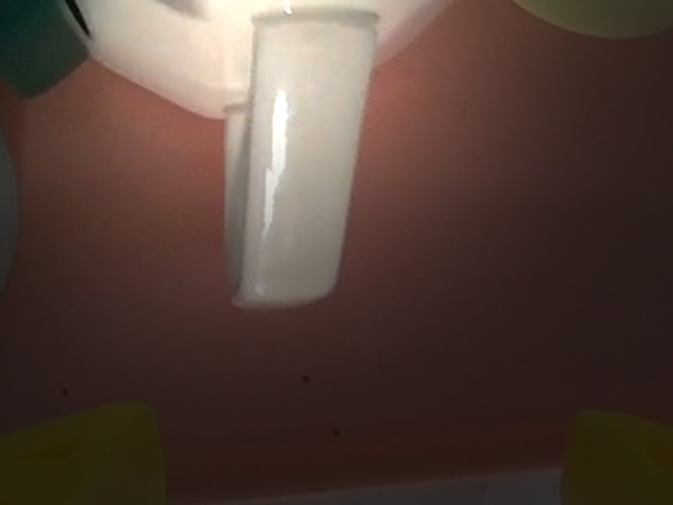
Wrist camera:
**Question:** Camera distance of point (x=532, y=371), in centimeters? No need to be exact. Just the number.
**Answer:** 19

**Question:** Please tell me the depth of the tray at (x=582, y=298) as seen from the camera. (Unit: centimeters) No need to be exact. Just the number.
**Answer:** 20

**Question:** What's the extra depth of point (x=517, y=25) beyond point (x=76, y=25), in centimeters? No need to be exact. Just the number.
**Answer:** 5

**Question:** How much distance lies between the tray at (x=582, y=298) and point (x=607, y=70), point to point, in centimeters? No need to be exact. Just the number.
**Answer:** 5

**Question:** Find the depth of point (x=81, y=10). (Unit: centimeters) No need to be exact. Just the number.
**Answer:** 13

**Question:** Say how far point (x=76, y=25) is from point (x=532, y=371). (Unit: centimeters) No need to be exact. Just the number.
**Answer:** 12

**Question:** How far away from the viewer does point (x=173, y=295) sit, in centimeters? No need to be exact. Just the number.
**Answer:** 18

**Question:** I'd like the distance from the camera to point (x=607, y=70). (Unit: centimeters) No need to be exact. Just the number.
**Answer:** 19

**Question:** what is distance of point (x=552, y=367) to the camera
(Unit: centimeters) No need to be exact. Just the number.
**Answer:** 19

